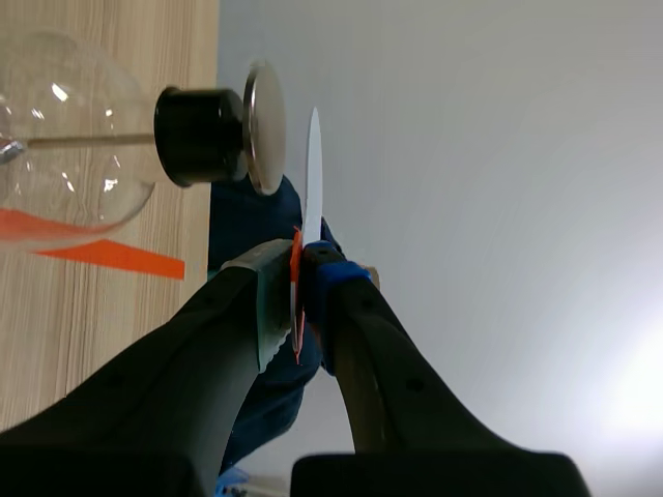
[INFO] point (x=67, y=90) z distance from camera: 25.4 cm
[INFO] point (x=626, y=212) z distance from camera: 96.1 cm
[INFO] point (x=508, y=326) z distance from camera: 119.9 cm
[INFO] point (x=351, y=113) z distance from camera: 85.3 cm
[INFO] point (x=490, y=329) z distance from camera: 121.0 cm
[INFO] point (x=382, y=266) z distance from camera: 108.7 cm
